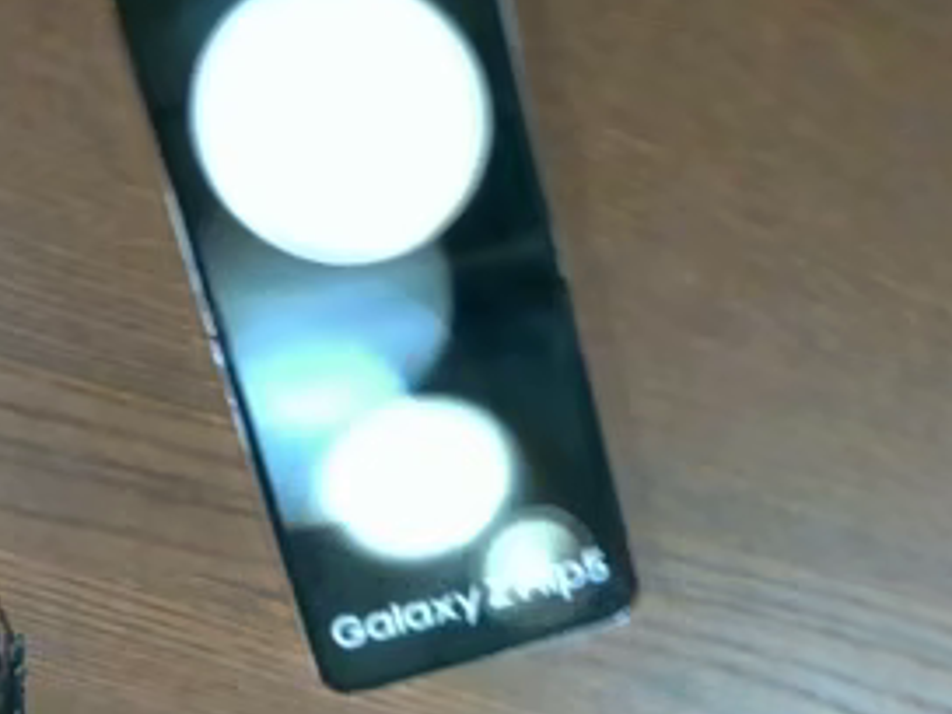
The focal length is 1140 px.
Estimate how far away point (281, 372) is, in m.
0.227
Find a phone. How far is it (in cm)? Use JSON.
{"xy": [313, 12], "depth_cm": 21.6}
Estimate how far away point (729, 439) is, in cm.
25.1
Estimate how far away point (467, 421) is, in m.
0.234
